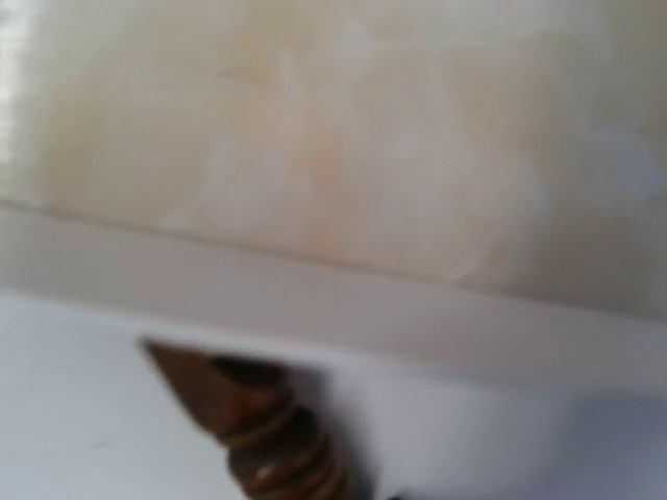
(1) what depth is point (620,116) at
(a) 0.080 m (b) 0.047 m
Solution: a
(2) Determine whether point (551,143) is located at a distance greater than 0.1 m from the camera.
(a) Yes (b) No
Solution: b
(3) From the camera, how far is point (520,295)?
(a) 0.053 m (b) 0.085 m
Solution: b
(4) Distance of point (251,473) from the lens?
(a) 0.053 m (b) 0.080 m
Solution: b
